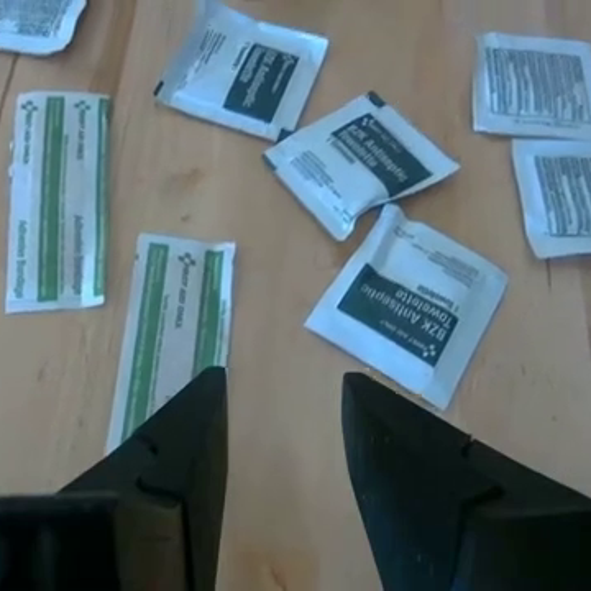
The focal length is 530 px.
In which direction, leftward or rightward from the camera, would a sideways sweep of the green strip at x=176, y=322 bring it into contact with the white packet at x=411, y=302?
Rightward
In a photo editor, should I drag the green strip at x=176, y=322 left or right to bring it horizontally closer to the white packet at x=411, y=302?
Right
